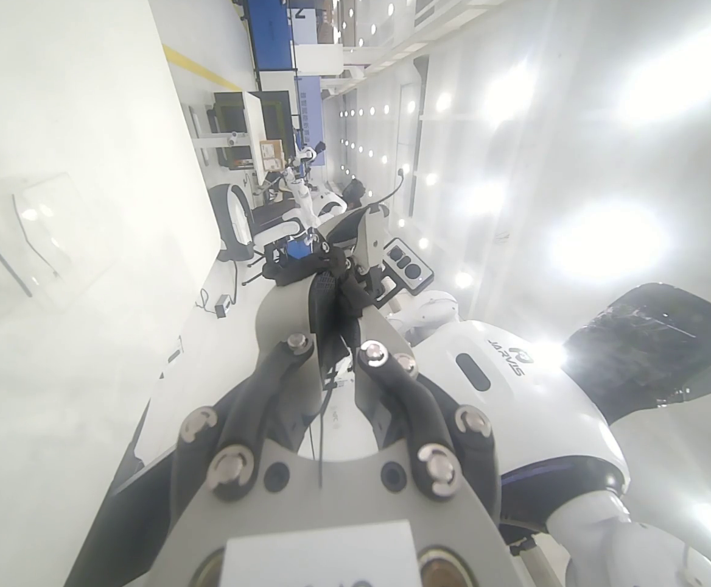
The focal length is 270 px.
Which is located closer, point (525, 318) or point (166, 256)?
point (166, 256)

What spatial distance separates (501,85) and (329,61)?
353.1 centimetres

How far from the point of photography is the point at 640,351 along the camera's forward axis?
0.461 m

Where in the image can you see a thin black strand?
[319, 445]

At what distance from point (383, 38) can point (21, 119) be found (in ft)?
24.419

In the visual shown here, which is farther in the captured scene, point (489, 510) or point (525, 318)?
point (525, 318)

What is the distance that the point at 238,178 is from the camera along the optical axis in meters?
3.484

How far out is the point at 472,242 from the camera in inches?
187.17

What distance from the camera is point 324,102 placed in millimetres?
5915

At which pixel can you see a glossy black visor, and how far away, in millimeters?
[655,342], 455 millimeters

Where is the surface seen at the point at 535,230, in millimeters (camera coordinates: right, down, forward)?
(2368, -842, 3695)

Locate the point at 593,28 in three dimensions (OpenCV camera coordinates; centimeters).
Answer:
(232.2, -259.7, 267.5)

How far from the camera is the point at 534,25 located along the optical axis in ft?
10.375

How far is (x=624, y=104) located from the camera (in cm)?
260.2

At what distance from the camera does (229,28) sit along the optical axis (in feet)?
13.347

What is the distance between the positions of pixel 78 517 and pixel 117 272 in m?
0.260

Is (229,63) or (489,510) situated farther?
(229,63)

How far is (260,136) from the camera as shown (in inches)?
78.63

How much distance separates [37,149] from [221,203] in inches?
87.95
